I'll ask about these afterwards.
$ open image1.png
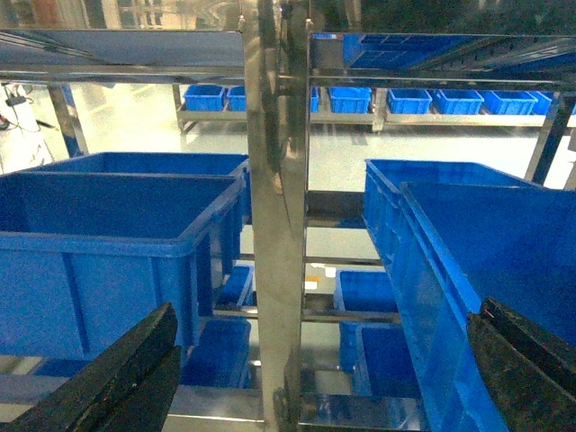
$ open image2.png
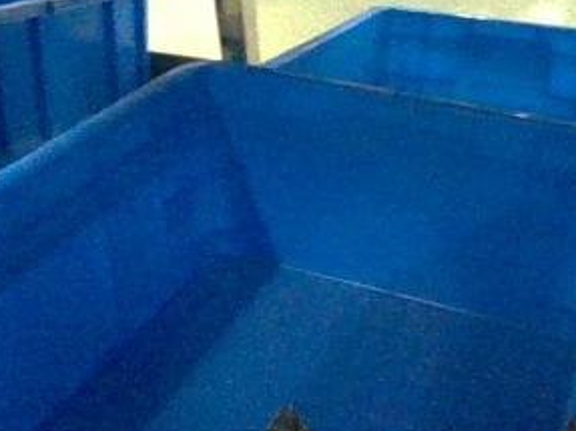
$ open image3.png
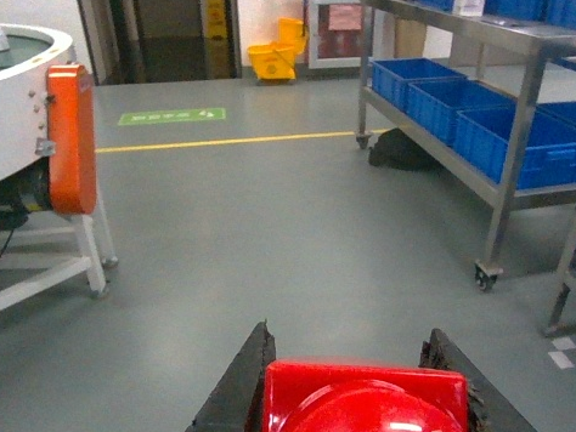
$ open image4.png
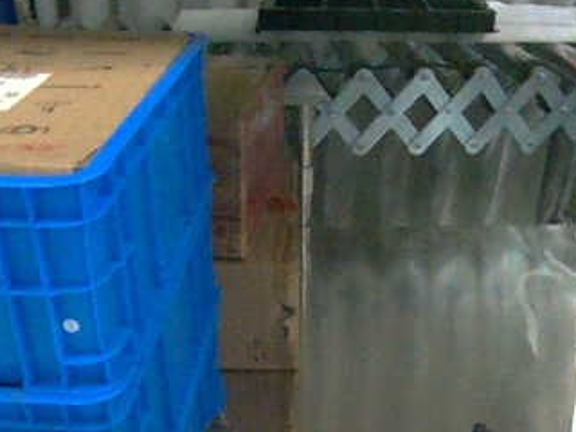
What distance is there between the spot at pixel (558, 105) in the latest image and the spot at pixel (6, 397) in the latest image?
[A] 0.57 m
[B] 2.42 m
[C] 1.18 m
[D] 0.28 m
C
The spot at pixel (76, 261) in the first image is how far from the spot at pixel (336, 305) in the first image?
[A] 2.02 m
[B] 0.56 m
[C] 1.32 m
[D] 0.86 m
D
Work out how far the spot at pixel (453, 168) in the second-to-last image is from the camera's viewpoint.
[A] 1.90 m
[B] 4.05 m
A
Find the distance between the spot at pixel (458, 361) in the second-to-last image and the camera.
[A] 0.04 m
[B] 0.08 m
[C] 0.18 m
B
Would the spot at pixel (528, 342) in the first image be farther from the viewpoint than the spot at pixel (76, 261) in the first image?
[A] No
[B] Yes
A
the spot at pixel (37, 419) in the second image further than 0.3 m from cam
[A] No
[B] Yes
B
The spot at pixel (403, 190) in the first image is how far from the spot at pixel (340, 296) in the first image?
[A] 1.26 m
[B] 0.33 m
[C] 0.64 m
C
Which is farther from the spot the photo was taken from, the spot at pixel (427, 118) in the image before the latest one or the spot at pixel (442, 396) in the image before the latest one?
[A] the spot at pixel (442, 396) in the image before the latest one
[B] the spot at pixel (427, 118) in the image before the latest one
B
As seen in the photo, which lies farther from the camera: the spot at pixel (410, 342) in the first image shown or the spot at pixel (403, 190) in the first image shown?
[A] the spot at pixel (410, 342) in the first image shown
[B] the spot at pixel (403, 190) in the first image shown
B
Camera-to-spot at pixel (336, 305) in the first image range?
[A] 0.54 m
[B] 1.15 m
B
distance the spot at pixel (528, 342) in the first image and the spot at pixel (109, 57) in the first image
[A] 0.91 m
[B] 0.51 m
B
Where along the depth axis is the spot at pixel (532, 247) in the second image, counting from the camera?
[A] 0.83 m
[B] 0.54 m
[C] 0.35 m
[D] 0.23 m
B
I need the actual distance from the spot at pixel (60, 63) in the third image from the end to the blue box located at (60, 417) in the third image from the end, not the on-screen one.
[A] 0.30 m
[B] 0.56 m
B
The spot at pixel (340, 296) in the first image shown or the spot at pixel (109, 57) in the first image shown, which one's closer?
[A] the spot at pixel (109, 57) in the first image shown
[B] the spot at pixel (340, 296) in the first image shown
A
